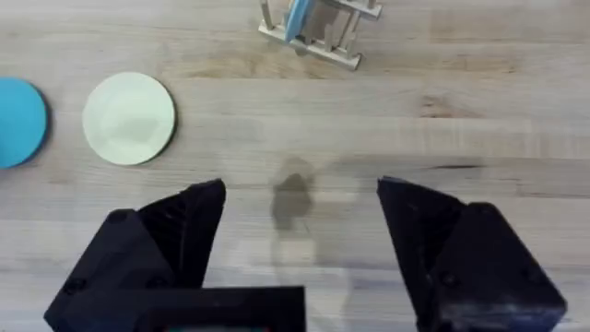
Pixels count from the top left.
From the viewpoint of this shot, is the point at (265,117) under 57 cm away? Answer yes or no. yes
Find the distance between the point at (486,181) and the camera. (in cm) Depth: 39.5 cm.
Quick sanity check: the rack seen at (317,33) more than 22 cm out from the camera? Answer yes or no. yes
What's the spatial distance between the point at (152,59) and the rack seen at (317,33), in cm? ~21.0 cm
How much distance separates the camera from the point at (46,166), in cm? Maybe 42.2 cm.
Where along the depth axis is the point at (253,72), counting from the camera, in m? Approximately 0.418 m.
